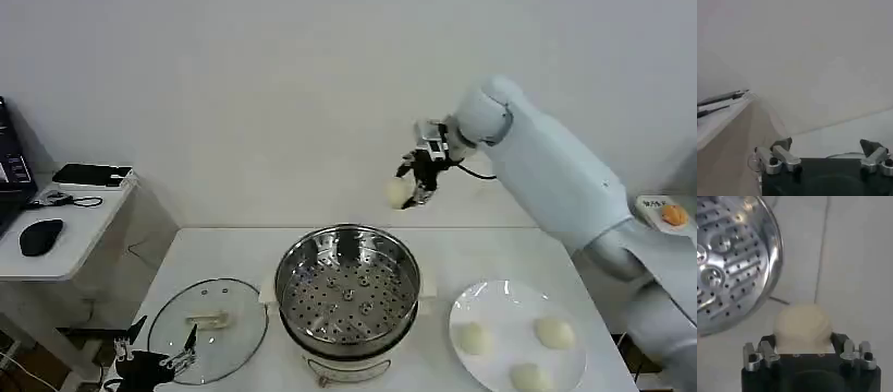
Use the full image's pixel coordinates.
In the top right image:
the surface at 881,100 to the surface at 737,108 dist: 50.9cm
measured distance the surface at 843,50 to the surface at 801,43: 14.9cm
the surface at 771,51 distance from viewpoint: 63.4cm
